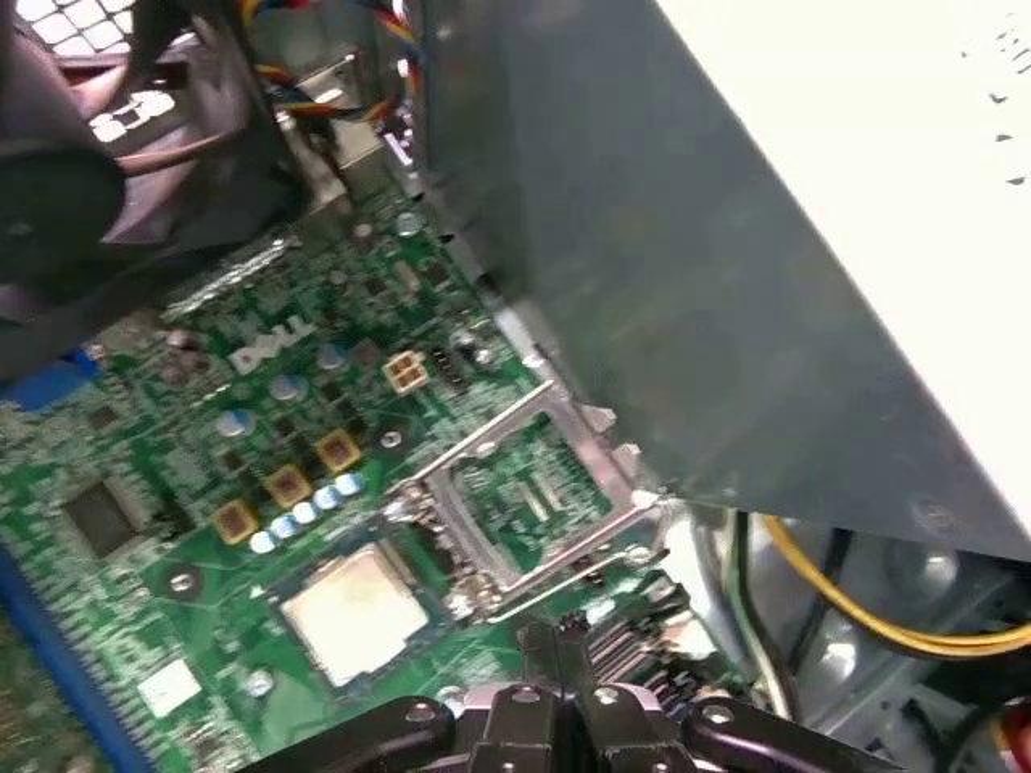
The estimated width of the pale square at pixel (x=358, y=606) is 3.4 cm.
